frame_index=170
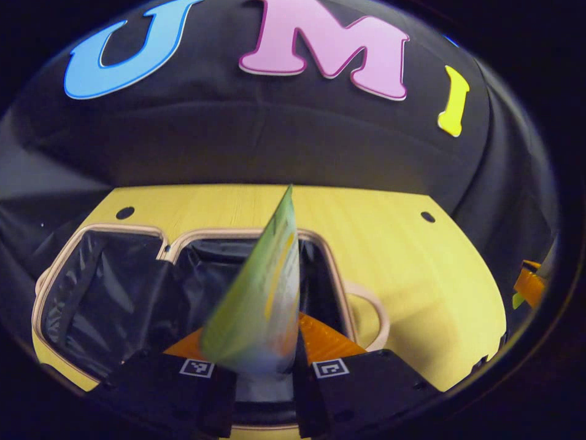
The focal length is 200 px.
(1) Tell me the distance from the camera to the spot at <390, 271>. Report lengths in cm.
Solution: 31.6
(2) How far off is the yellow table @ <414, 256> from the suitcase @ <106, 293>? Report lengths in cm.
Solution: 53.3
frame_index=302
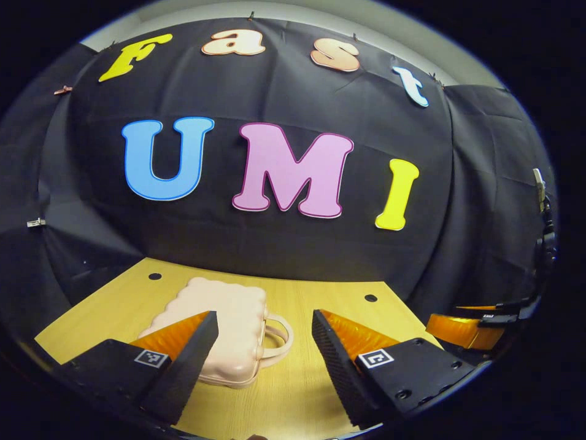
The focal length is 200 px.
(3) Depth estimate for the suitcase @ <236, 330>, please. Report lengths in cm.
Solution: 30.3
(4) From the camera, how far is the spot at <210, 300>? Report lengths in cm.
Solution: 37.3
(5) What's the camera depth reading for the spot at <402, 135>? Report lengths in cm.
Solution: 59.7
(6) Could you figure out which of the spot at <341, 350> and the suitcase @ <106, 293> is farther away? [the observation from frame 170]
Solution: suitcase @ <106, 293>
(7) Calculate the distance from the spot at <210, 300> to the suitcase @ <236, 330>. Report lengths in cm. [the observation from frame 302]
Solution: 10.9
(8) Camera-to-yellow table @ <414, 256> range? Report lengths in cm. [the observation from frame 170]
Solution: 35.2
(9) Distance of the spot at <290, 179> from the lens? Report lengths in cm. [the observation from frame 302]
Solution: 57.4
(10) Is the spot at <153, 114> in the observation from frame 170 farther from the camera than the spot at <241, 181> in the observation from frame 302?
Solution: Nope
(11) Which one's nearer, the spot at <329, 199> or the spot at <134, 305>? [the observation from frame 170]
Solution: spot at <134, 305>
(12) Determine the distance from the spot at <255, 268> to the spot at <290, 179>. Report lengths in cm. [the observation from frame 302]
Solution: 37.1
